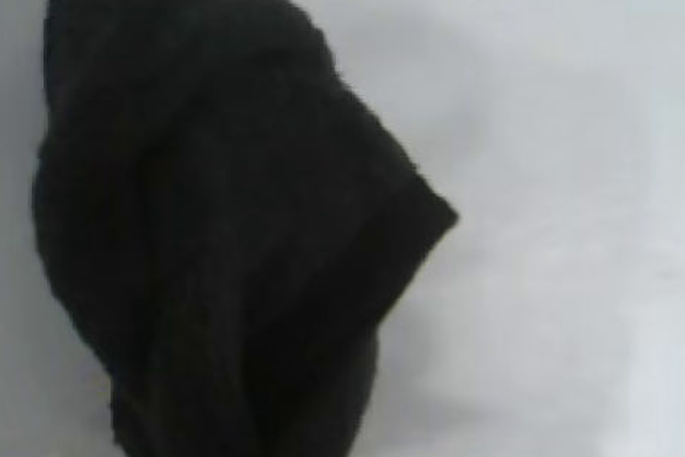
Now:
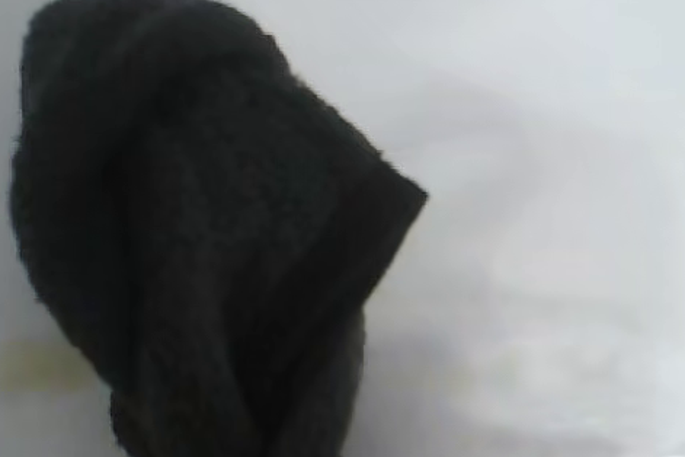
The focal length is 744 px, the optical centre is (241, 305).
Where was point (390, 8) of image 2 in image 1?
out of view
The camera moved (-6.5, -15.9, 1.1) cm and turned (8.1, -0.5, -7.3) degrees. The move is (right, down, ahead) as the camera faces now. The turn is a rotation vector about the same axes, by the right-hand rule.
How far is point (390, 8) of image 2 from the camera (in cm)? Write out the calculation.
In image 1: out of view, so can't triangulate
Depth ≈ 12.5 cm
